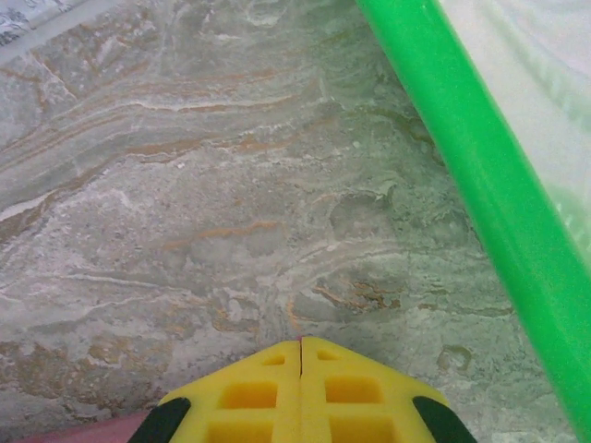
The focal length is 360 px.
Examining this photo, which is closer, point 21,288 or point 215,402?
point 215,402

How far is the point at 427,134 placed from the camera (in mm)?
176

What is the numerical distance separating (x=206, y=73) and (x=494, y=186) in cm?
16.5

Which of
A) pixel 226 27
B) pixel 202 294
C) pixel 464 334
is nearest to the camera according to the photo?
pixel 464 334

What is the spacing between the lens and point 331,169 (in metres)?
0.184

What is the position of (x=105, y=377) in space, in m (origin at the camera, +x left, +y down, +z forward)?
(0.102, 0.083, 0.191)

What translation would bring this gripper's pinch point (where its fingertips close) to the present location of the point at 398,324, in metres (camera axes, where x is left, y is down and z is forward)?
(-0.046, 0.012, 0.071)

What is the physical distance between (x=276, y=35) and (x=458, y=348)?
0.614ft

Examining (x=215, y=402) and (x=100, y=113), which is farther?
(x=100, y=113)

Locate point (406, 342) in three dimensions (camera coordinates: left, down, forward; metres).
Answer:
(-0.050, 0.055, 0.163)

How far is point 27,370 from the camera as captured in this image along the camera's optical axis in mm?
202

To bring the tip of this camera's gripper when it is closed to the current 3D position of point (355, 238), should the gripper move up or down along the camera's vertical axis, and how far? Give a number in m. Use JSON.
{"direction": "up", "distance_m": 0.027}

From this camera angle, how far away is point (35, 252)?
0.214 m

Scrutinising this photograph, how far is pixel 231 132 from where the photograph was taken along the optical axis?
199mm

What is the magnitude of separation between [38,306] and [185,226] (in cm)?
10.2

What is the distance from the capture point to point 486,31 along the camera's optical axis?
141 mm

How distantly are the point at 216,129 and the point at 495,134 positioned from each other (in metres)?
0.139

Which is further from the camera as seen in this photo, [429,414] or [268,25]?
[268,25]

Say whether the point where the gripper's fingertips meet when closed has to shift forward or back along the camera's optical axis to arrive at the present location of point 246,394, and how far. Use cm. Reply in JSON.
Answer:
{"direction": "back", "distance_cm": 2.0}

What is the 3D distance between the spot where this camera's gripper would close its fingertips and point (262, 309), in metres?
0.088

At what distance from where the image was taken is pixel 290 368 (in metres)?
0.075

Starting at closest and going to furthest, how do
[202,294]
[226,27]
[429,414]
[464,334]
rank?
[429,414] < [464,334] < [202,294] < [226,27]

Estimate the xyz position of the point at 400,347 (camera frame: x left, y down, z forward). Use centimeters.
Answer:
(-4.7, 5.7, 16.3)

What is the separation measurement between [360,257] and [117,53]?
19.7 centimetres

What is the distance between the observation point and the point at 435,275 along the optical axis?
165 mm

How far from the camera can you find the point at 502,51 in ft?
0.459

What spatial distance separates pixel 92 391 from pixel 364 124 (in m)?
0.202
